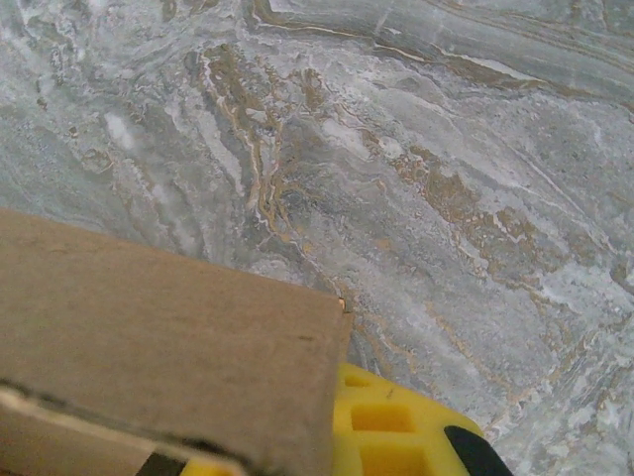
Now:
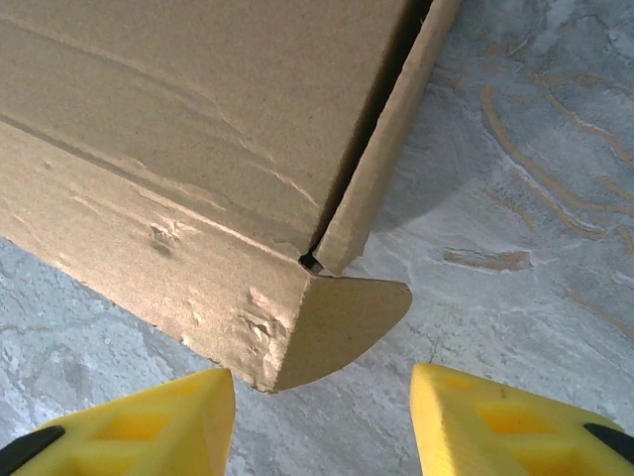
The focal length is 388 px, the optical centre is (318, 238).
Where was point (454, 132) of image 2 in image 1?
out of view
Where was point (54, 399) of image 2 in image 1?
out of view
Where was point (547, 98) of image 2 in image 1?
out of view
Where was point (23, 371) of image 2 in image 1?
out of view
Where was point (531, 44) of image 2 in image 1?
out of view
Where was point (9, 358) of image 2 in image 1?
out of view
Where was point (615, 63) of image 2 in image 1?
out of view
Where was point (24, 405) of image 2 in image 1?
out of view
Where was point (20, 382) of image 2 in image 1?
out of view
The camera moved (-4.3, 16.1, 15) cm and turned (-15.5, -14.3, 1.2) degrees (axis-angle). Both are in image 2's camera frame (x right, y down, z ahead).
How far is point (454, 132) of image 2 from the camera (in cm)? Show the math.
Match in image 1: out of view, so can't triangulate
Depth ≈ 11.5 cm
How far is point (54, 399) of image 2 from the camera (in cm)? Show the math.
Match in image 1: out of view, so can't triangulate
Depth ≈ 17.2 cm
